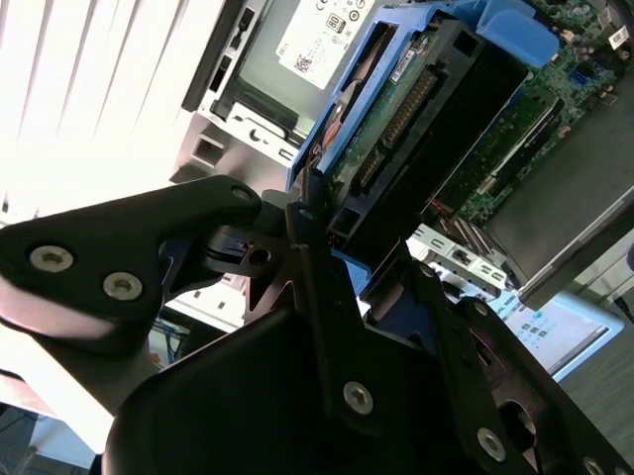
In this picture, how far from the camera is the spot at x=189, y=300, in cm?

Somewhere near 59.3 cm.

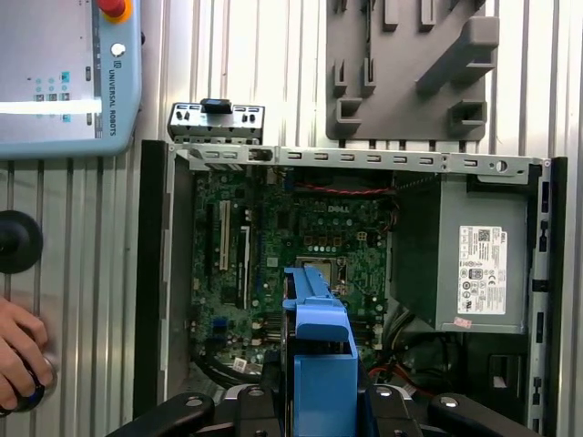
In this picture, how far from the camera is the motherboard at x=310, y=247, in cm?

Somewhere near 44.6 cm.

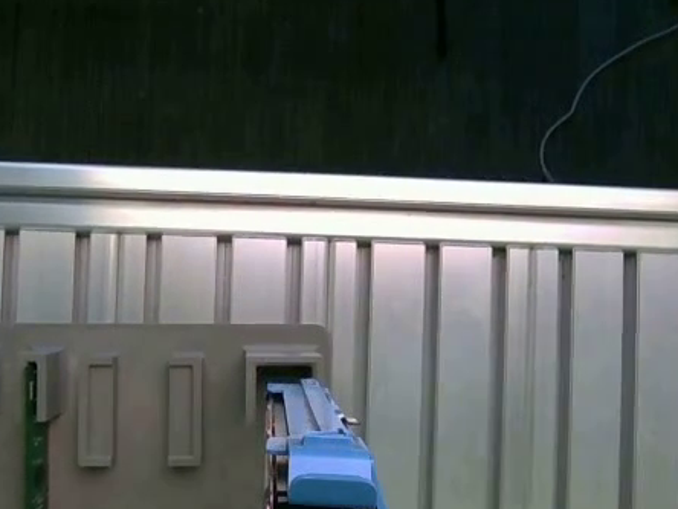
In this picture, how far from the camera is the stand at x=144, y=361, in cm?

Somewhere near 31.6 cm.

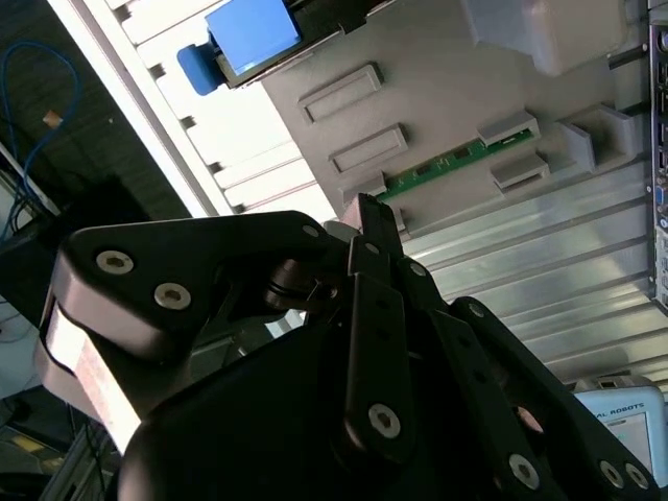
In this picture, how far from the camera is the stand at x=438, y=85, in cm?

Somewhere near 28.3 cm.

